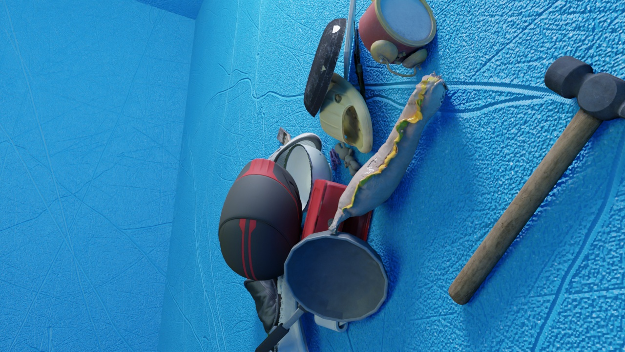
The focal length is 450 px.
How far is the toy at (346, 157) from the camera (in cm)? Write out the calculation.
Opposite edges: (338, 142), (356, 172)
Real size across the view ≈ 7.2 cm
Apparent size = √((356 − 338)² + (172 − 142)²) = 35 px
Distance = focal length × real size / apparent size = 450 × 7.2 / 35 = 92.6 cm
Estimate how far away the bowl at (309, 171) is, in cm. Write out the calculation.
Opposite edges: (298, 143), (304, 211)
Real size across the view ≈ 15.2 cm
Apparent size = √((304 − 298)² + (211 − 143)²) = 68 px
Distance = focal length × real size / apparent size = 450 × 15.2 / 68 = 100.6 cm
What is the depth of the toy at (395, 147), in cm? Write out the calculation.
Opposite edges: (441, 78), (334, 233)
Real size across the view ≈ 29.5 cm
Apparent size = √((441 − 334)² + (233 − 78)²) = 188 px
Distance = focal length × real size / apparent size = 450 × 29.5 / 188 = 70.6 cm
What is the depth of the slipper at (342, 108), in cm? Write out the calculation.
Opposite edges: (334, 73), (367, 152)
Real size across the view ≈ 17.4 cm
Apparent size = √((367 − 334)² + (152 − 73)²) = 86 px
Distance = focal length × real size / apparent size = 450 × 17.4 / 86 = 91.0 cm
